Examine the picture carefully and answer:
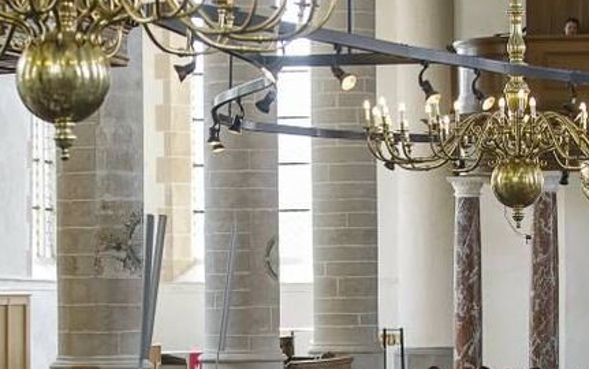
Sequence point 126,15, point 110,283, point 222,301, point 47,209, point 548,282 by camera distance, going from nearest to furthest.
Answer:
point 126,15 < point 110,283 < point 222,301 < point 548,282 < point 47,209

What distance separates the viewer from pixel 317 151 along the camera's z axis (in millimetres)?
24934

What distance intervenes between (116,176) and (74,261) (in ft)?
2.60

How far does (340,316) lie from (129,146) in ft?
28.6

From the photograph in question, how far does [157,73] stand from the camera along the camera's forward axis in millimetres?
32254

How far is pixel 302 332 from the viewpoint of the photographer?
31.5 metres

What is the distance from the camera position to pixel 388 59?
11024mm

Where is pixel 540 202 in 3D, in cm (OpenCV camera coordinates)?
(310, 24, 2536)

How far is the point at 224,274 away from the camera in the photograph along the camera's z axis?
69.5ft

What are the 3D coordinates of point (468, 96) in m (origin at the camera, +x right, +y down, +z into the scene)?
(2.06, -1.05, 23.97)

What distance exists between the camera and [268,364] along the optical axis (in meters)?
21.3

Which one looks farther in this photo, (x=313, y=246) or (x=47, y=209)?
(x=47, y=209)

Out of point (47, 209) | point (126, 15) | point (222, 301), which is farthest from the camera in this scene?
point (47, 209)

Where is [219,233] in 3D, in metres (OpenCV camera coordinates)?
(-0.80, 0.52, 21.34)

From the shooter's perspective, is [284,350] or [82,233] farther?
[284,350]

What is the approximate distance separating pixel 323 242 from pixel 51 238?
22.2 ft

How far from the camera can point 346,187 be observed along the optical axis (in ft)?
81.7

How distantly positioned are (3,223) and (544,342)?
7.82m

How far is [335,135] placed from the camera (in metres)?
14.5

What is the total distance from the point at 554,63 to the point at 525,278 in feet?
17.5

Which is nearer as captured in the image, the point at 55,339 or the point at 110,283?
the point at 110,283

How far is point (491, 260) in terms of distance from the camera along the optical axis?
28.4m

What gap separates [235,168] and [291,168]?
11.2 meters
